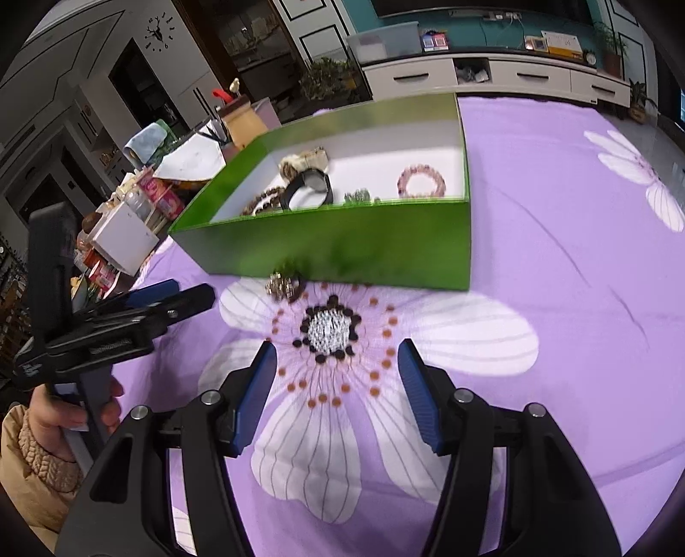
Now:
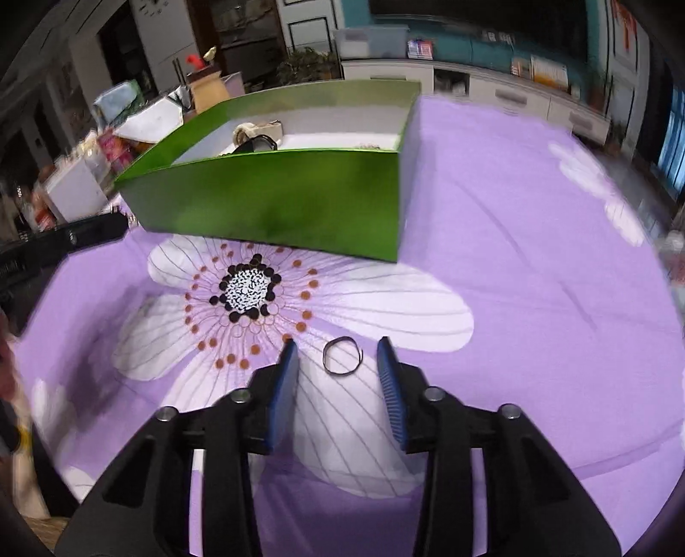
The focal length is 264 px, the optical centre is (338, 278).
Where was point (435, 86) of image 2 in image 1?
[458, 77]
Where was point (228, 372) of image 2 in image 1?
[321, 410]
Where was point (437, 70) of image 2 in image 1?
[456, 59]
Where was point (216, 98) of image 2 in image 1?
[252, 129]
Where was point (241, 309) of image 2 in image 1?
[326, 351]
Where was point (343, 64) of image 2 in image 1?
[364, 70]
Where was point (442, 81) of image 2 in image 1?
[464, 70]
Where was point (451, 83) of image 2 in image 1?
[472, 71]
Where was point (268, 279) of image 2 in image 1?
[348, 320]
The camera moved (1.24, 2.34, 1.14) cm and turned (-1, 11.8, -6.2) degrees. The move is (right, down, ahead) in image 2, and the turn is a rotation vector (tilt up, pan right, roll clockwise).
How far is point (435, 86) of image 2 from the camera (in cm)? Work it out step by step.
In image 1: (458, 77)
Lens distortion: too large to triangulate
Depth by eye: about 132.2 cm
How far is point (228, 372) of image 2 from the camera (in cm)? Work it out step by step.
In image 1: (321, 410)
Lens distortion: too large to triangulate
Depth by eye: about 13.2 cm
